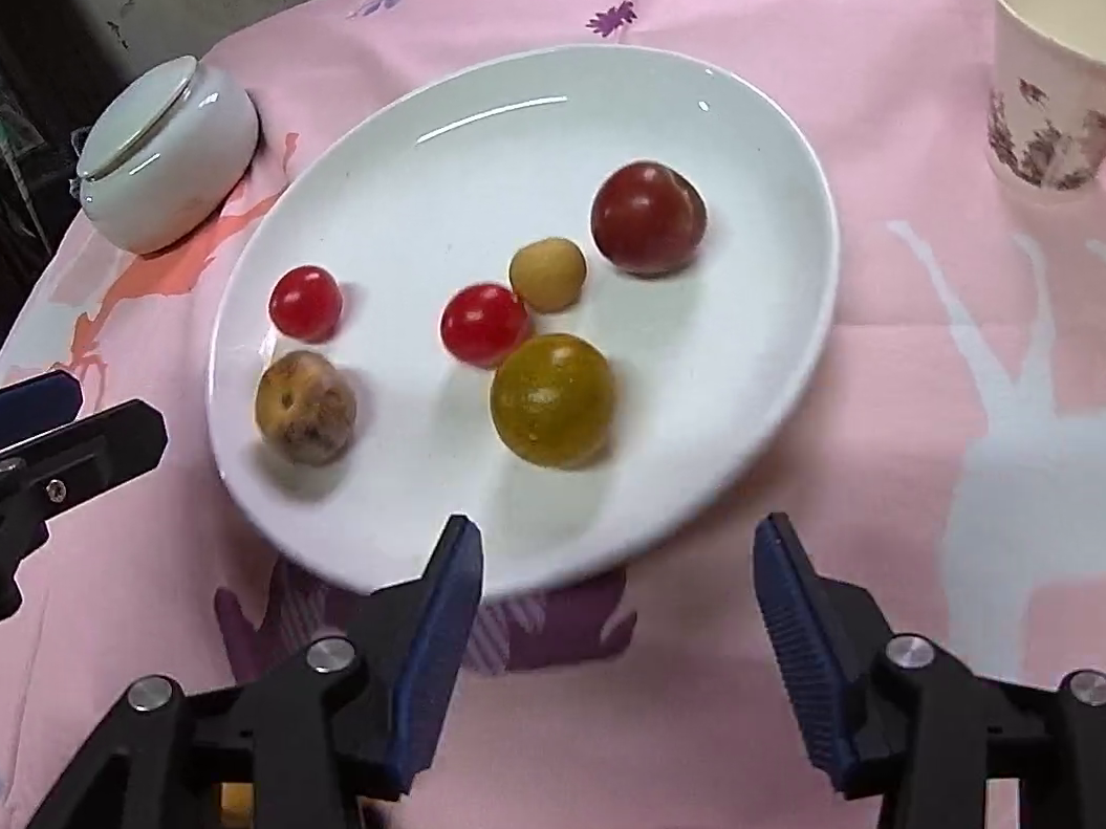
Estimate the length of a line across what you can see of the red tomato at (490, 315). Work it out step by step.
Physical span ≈ 3.0 cm
Edge pixels: (452, 354), (513, 293)
Span in pixels = √((513 - 452)² + (354 - 293)²) = 86 px
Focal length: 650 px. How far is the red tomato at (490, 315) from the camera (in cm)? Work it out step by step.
Distance from the camera = focal length × physical span / span in pixels = 650 × 3.0 / 86 = 22.7 cm
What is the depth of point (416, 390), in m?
0.238
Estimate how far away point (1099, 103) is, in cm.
16.7
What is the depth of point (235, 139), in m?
0.339
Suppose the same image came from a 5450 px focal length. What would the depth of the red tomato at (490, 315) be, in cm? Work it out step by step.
Distance from the camera = focal length × physical span / span in pixels = 5450 × 3.0 / 86 = 190.1 cm
